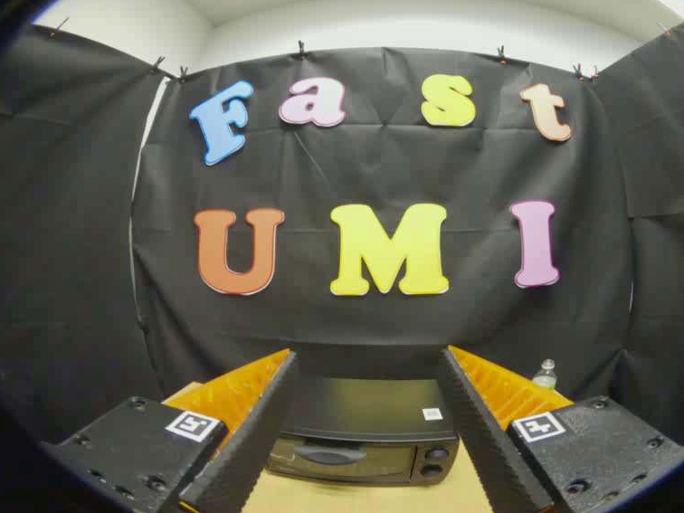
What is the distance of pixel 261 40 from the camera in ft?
3.041

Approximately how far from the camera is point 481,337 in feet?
2.477

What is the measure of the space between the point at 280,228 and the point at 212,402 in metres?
0.792

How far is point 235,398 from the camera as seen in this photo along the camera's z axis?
9.9cm

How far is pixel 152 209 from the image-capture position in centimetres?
86.1

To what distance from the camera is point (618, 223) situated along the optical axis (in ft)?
2.229

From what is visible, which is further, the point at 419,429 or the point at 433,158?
the point at 433,158

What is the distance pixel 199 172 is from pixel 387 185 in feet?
2.152

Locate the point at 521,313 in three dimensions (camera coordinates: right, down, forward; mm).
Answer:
(533, 208, 743)

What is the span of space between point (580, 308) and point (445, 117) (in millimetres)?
869

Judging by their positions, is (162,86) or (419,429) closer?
(419,429)

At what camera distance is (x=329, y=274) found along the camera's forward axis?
831 millimetres

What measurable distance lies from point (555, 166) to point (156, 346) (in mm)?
1582

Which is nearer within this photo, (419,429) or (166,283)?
(419,429)

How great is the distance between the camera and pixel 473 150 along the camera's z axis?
2.606 ft

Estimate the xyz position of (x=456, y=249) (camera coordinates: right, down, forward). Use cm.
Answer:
(32.7, -2.1, 79.3)

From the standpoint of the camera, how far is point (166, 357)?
853 mm
